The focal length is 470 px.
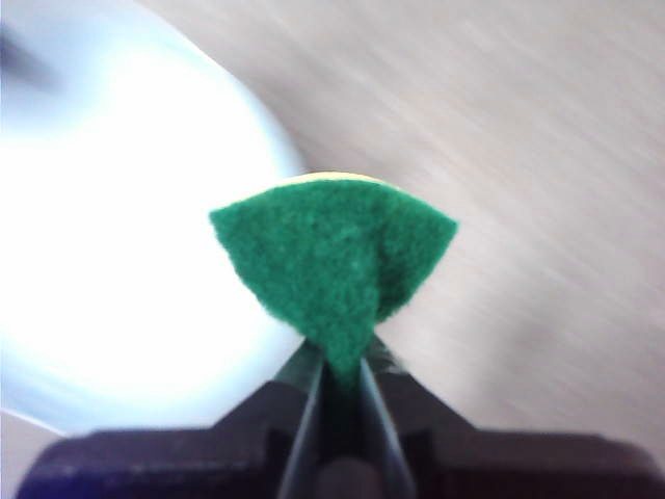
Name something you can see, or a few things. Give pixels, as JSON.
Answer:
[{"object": "plate", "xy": [114, 260]}]

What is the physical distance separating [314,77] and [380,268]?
0.335 m

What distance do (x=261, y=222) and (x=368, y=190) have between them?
0.098ft

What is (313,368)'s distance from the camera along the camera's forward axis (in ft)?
0.350

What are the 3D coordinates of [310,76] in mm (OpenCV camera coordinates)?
(-27, -154, 420)

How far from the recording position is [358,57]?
1.400ft

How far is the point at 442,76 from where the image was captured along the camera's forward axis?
0.414 metres

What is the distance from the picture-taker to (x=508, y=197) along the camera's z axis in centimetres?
36.2

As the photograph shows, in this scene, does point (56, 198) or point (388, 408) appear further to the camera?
point (56, 198)

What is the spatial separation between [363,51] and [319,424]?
0.391 metres

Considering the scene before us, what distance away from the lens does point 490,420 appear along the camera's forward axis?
29.7 cm

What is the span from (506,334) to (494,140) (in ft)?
0.527

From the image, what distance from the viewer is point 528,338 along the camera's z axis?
31.6cm

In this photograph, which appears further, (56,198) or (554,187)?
(554,187)

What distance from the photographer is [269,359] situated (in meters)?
0.308

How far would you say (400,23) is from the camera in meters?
0.442

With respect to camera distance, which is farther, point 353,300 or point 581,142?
point 581,142

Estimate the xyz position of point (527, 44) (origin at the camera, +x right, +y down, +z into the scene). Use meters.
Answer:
(0.168, -0.184, 0.425)
